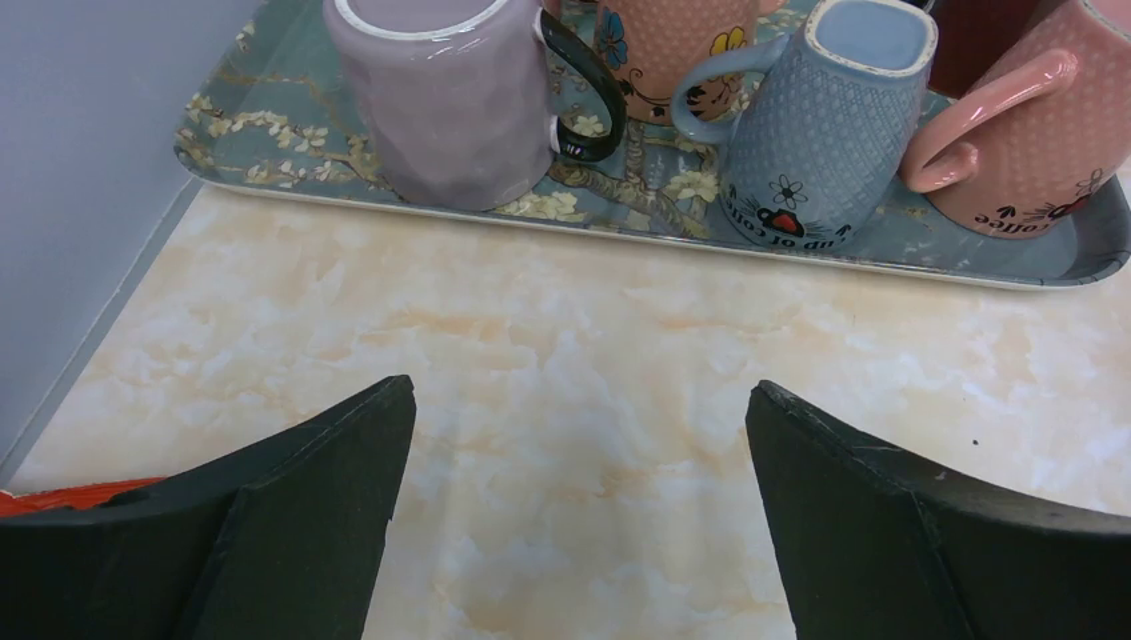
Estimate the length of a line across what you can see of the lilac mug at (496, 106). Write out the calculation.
Actual span ≈ 11.0 cm
Edge pixels: (356, 106), (624, 106)
Span in the image = 624 - 356 = 268 px
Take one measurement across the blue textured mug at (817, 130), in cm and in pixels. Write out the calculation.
Actual span ≈ 8.8 cm
Edge pixels: (721, 181), (930, 71)
Span in the image = √((930 - 721)² + (181 - 71)²) = 236 px
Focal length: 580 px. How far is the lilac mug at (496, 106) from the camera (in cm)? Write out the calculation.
Depth = focal length × actual span / span in the image = 580 × 11.0 / 268 = 23.8 cm
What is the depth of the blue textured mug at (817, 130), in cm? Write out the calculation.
Depth = focal length × actual span / span in the image = 580 × 8.8 / 236 = 21.6 cm
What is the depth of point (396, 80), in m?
0.208
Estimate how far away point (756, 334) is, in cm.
24.2
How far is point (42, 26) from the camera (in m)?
0.260
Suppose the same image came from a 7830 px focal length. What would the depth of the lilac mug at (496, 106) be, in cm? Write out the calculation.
Depth = focal length × actual span / span in the image = 7830 × 11.0 / 268 = 321.4 cm
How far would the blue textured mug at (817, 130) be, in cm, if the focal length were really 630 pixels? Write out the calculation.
Depth = focal length × actual span / span in the image = 630 × 8.8 / 236 = 23.5 cm
